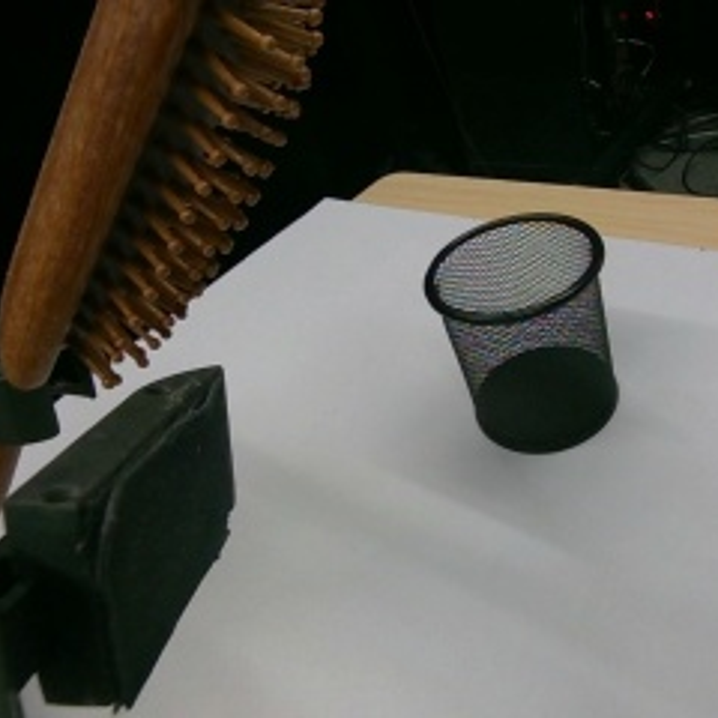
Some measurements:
- Would you mind estimating how wide the pen cup is? I need it in inches. Format: JSON
- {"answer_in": 3.0}
- Longest visible extent of the pen cup? I need it in inches. Format: JSON
- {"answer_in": 5.1}
- What's the depth to the brush handle near (109, 124)? I need it in inches. Format: JSON
- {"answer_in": 5.5}
